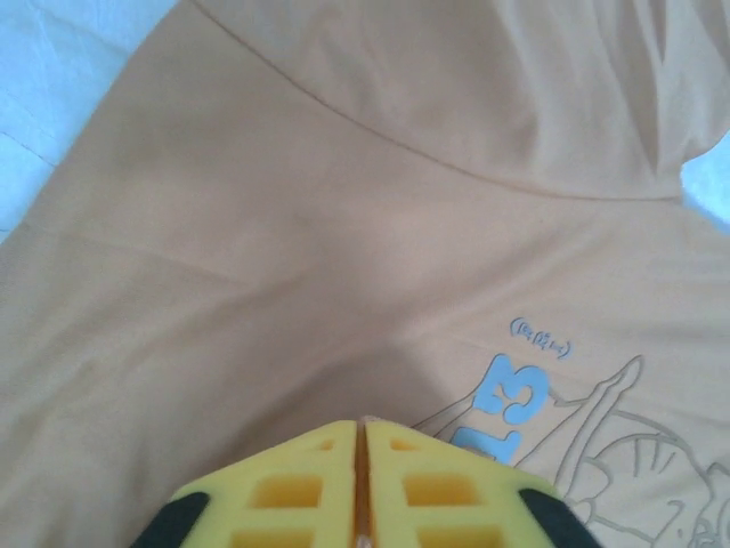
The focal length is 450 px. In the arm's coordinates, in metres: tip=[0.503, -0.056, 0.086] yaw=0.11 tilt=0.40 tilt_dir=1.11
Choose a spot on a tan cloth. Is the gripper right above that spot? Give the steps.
Tan cloth: at (342, 228)
Going straight down, the gripper lands at: (320, 356)
Error right in the picture ≈ 0.008 m
Error up in the picture ≈ 0.043 m
Picture right, in the arm's axes = (cos(yaw), sin(yaw)) = (cos(0.11), sin(0.11)) = (0.994, 0.110)
Picture up, in the arm's axes = (-sin(yaw), cos(yaw)) = (-0.110, 0.994)
Move = error right * picture right + error up * picture up = 0.008 * (0.994, 0.110) + 0.043 * (-0.110, 0.994) = (0.003, 0.044) m
Target = tip + move = (0.503, -0.056) + (0.003, 0.044) = (0.506, -0.012) m
Distance to move = sqrt(0.003^2 + 0.044^2) = 0.044 m
Lined up (within 0.02 m)? 0.044 >= 0.02, so no
